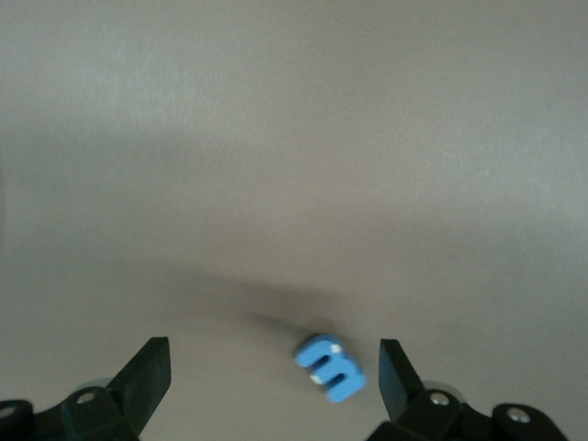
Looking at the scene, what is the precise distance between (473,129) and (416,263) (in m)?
0.07

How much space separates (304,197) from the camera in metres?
0.19

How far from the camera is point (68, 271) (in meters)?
0.21

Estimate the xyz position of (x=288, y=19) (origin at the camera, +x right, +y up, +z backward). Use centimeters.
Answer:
(-0.4, 10.1, -17.5)

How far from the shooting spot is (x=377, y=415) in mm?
207

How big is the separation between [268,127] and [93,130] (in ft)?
0.32

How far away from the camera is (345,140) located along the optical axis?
0.18m

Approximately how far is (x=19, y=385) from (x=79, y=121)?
0.17 metres

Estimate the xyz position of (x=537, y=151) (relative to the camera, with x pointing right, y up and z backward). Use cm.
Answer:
(12.0, 3.7, -17.7)

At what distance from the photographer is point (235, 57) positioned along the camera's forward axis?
0.590 feet

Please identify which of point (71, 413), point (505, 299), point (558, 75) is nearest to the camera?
point (71, 413)

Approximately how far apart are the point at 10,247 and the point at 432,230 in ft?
0.79

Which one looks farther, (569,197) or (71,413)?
(569,197)

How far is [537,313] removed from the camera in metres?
0.19

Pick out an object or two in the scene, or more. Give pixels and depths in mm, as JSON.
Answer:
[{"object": "blue letter", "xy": [330, 368], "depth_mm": 195}]

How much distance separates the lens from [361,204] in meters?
0.19

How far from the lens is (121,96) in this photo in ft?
0.61

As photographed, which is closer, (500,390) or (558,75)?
(558,75)
